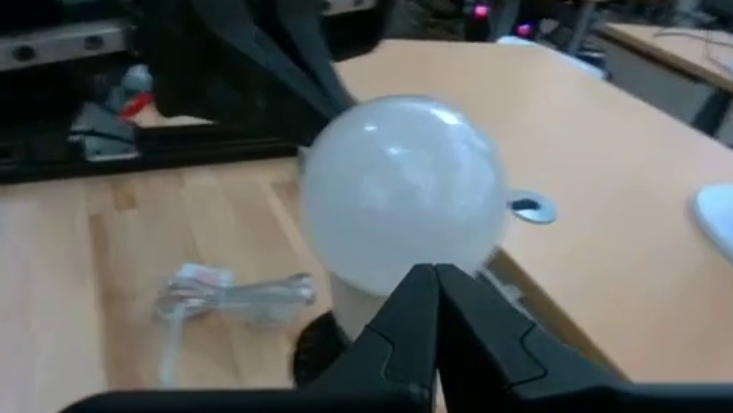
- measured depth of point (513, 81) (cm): 105.4
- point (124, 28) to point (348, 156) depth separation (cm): 3.5
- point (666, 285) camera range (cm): 56.1
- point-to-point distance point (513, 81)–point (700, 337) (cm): 68.7
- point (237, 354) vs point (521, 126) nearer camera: point (237, 354)
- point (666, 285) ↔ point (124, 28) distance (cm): 60.0
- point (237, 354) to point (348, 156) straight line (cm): 31.7
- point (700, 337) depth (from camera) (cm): 50.0
